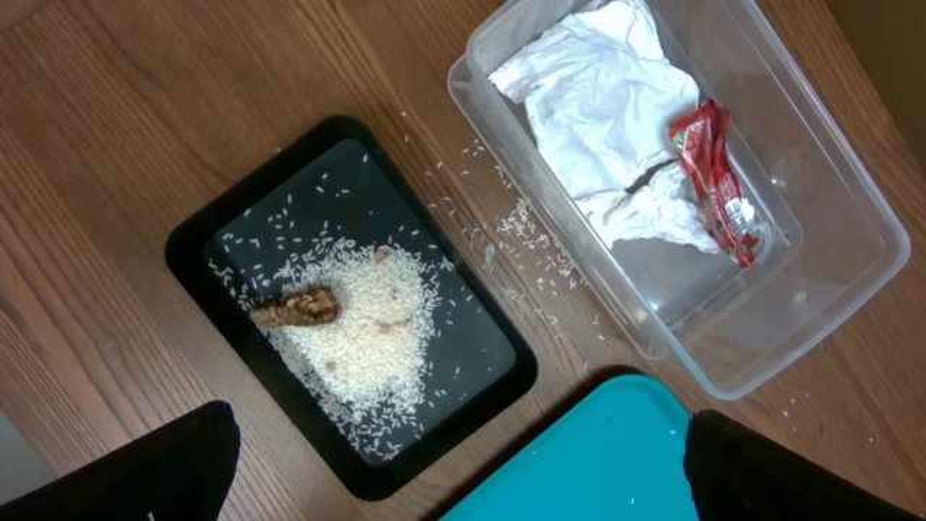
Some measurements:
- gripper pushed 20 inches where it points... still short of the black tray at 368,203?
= no
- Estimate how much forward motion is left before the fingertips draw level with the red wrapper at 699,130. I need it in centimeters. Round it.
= 32
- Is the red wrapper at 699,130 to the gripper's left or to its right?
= right
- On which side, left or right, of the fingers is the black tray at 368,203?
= left
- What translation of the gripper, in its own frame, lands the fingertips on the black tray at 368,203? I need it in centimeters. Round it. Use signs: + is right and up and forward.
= (-8, -6, 31)
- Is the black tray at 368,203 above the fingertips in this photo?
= yes
